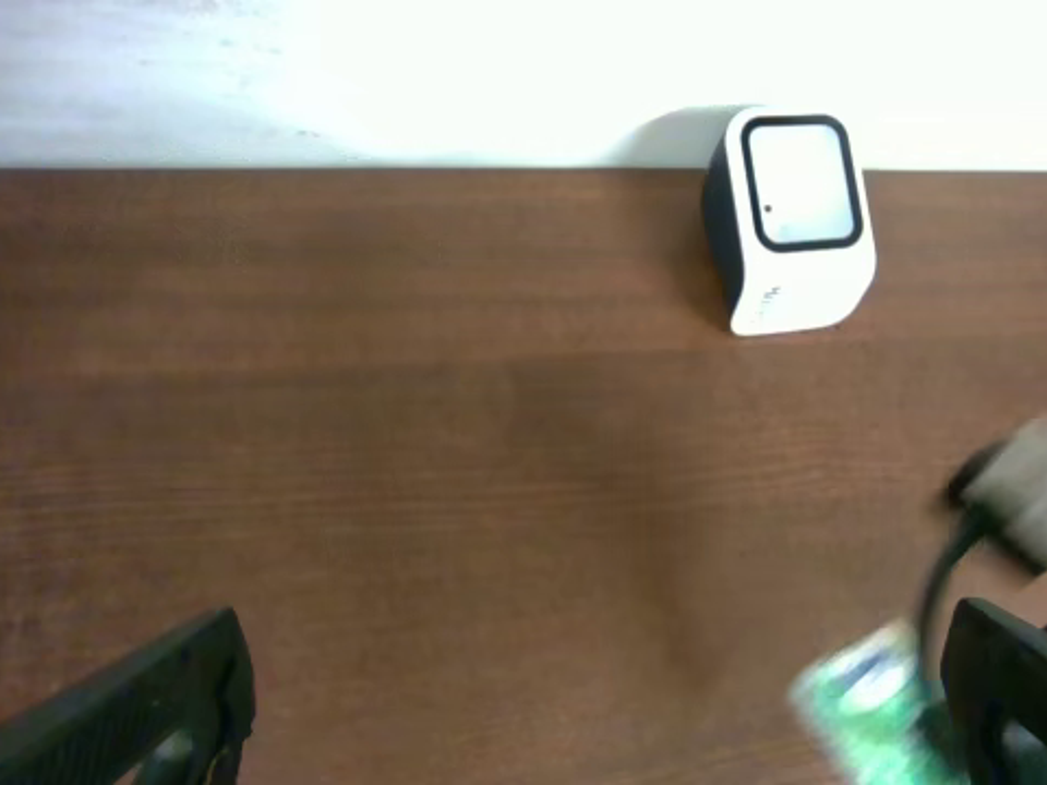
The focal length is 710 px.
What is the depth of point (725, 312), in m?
0.490
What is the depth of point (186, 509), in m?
0.381
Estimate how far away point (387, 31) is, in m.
0.405
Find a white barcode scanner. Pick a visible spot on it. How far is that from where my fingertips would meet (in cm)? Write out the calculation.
Where the fingertips would meet: pixel (597, 645), depth ≈ 9.5 cm
White barcode scanner: pixel (786, 216), depth ≈ 44.1 cm
Forward = object depth - fingertip depth = 44.1 - 9.5 = 34.6 cm
Right of the fingertips ≈ 11.4 cm
Down from the fingertips ≈ -14.5 cm
Distance = √(forward² + right² + down²) = √(34.6² + 11.4² + (-14.5)²) = 39.2 cm
